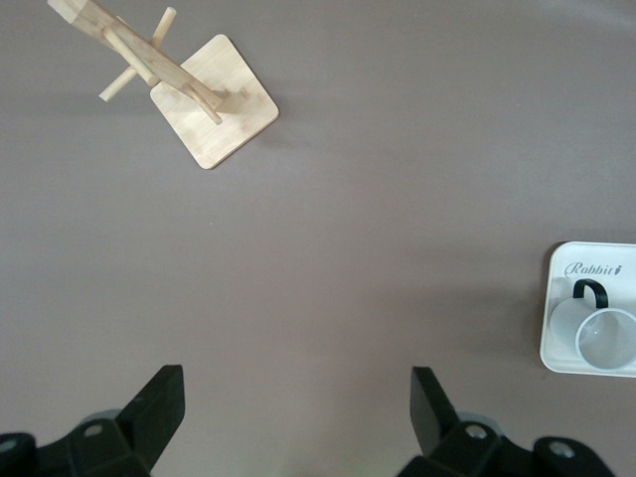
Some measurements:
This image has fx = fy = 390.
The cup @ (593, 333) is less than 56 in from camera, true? yes
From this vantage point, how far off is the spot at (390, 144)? 24.7 in
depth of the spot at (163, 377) 5.4 in
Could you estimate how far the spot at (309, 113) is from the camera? 24.8 in
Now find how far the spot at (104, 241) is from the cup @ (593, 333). 33.4 in
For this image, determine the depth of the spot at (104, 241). 26.8 in
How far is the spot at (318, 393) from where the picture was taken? 26.9 in
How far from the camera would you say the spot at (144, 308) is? 27.1 in
